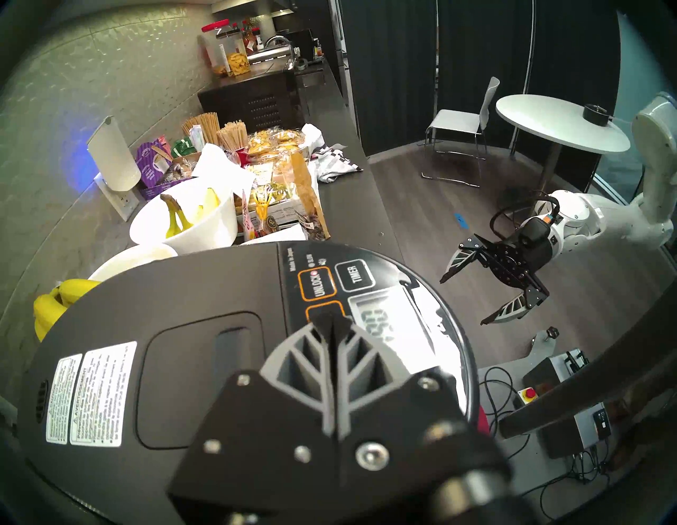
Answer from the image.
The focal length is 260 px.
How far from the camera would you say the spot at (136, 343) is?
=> 12 cm
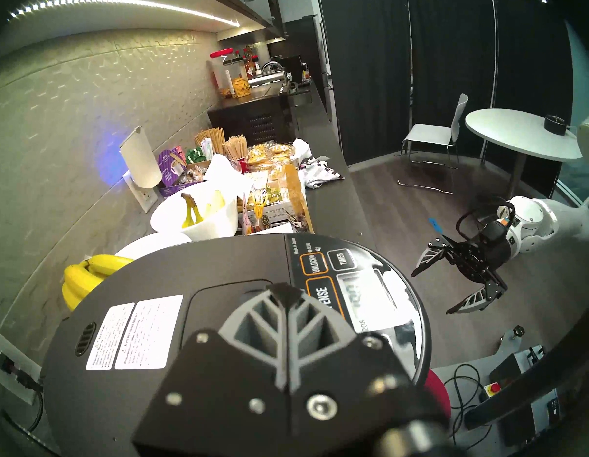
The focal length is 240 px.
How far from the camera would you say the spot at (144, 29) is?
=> 62 cm
